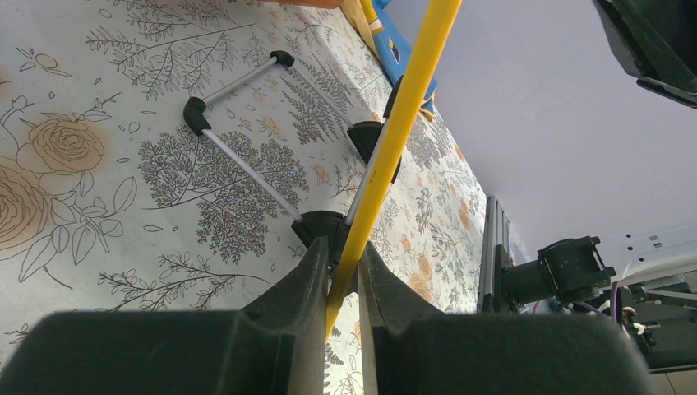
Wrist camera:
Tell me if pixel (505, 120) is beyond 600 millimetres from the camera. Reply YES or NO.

YES.

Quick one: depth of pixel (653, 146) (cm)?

Roughly 70.1 centimetres.

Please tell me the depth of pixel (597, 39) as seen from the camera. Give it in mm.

Close to 669 millimetres.

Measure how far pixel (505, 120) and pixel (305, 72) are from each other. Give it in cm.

55.9 centimetres or so.

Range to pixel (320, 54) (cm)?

I'd say 41.9 centimetres.

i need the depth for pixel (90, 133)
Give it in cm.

I'd estimate 17.4 centimetres.

